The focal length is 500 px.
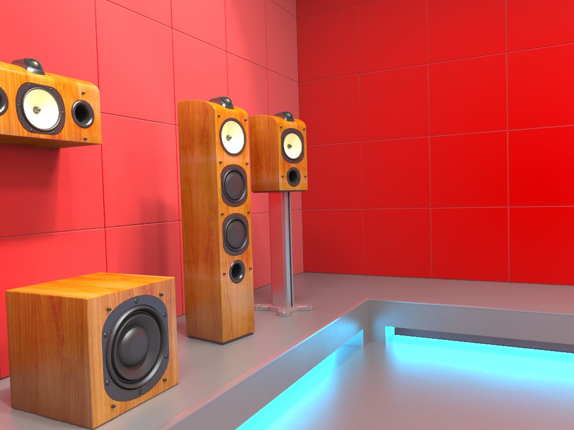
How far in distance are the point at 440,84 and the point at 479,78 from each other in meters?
0.25

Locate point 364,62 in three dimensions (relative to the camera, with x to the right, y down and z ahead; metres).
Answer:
(0.57, -1.12, 3.65)

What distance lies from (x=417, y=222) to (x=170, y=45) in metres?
2.04

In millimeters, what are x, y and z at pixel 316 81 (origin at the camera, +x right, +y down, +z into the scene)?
(227, -1031, 3832)

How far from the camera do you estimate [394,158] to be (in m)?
3.58

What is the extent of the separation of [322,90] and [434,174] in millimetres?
1068

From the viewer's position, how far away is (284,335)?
2194mm

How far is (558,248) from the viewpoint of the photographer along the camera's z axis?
10.3 ft

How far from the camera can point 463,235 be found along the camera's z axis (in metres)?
3.39

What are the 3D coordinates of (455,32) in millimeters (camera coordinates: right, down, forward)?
(1136, -1231, 3353)

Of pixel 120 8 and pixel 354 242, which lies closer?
pixel 120 8

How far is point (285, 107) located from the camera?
3702 mm

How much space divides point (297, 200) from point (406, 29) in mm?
1463

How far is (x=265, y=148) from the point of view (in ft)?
8.47

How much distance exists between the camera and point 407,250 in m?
3.58

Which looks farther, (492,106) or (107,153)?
(492,106)

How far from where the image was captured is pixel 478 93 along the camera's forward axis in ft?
10.8

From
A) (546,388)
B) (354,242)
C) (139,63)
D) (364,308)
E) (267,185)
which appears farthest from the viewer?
(354,242)

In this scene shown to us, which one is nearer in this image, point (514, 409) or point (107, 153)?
point (514, 409)

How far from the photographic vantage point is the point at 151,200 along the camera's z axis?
2.43m

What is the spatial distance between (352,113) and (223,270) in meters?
2.06

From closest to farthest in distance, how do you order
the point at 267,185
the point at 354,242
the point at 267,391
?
the point at 267,391, the point at 267,185, the point at 354,242

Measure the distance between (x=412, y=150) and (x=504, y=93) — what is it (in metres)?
0.68
